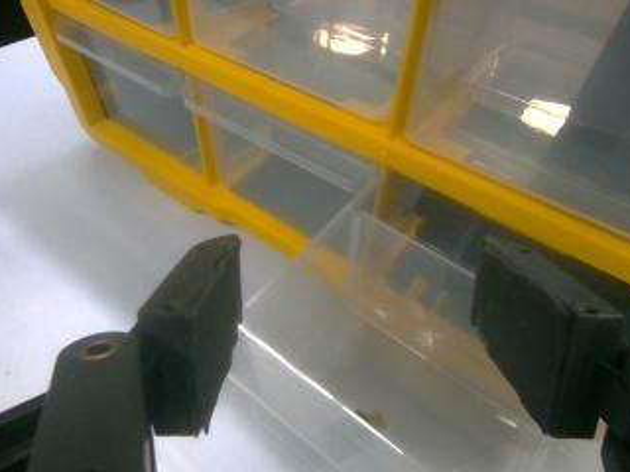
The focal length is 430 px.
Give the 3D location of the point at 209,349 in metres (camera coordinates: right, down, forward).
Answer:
(-0.019, 0.020, 0.076)

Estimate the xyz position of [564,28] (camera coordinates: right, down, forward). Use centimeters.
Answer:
(7.1, -5.9, 12.1)

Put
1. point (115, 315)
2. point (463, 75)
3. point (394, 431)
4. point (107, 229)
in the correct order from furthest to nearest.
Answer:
point (107, 229) > point (115, 315) > point (394, 431) > point (463, 75)

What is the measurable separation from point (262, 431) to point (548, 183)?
170 millimetres

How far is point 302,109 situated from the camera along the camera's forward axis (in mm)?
190

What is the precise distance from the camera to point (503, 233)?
6.80 inches

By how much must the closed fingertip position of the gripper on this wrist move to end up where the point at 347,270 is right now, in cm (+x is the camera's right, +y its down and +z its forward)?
(0.5, 0.9, 8.4)

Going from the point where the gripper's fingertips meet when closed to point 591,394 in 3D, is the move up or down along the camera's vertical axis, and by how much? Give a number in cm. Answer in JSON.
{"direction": "down", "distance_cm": 2.1}

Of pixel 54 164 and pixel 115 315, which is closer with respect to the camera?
pixel 115 315

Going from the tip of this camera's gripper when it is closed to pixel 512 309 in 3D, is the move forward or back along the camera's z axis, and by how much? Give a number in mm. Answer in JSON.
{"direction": "back", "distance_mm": 25}

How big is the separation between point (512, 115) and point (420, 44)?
3.9 centimetres

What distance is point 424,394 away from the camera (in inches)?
8.90

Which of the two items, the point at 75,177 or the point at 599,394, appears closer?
the point at 599,394

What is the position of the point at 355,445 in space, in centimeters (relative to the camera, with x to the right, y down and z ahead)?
(1.1, 5.7, 11.6)

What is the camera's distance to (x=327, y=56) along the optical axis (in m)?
0.176

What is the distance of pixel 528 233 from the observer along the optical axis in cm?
15.7

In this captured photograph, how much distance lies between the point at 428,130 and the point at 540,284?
96 mm

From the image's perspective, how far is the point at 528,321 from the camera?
0.270 ft

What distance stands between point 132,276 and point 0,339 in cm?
7.6

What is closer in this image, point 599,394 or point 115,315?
point 599,394

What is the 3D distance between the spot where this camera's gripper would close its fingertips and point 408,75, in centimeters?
7.9

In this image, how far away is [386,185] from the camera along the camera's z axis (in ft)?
0.611

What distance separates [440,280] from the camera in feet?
0.546

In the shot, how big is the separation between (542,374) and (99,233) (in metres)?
0.285

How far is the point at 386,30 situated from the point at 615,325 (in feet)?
0.417

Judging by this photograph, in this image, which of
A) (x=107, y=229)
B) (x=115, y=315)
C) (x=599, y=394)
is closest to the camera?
(x=599, y=394)

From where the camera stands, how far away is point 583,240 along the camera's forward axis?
0.475ft
